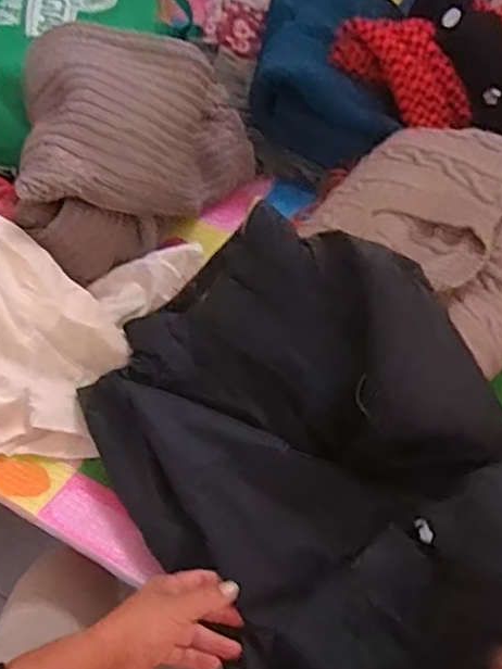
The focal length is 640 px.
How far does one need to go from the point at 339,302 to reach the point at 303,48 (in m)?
0.386

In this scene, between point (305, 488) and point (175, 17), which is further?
point (175, 17)

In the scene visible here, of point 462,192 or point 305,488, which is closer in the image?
point 305,488

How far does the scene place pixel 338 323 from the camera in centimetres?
60.6

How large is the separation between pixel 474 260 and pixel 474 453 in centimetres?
22.4

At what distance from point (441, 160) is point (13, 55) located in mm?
541

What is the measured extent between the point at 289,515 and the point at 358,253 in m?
0.236

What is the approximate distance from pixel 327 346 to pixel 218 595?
0.834ft

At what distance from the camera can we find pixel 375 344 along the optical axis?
1.887ft

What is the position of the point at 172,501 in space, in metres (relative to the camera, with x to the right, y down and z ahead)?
(-0.071, 0.151, 0.550)

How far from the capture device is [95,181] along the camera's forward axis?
0.690m

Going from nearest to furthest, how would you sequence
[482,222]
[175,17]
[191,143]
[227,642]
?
[227,642]
[482,222]
[191,143]
[175,17]

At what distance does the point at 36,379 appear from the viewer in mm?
622

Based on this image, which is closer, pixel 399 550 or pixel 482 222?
pixel 399 550

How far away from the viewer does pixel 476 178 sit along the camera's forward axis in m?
0.757

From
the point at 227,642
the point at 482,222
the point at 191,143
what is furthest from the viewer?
the point at 191,143

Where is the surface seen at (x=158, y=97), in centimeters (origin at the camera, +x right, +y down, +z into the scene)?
(-10.3, -24.2, 74.1)

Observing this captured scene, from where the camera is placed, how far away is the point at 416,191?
0.762 meters

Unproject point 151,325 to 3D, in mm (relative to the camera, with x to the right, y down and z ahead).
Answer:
(-113, -5, 723)

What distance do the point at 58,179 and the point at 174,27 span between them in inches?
18.13

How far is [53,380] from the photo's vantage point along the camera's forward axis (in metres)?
0.633

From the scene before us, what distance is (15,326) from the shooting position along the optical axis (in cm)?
62.0

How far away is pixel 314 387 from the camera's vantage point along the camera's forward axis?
0.611 m
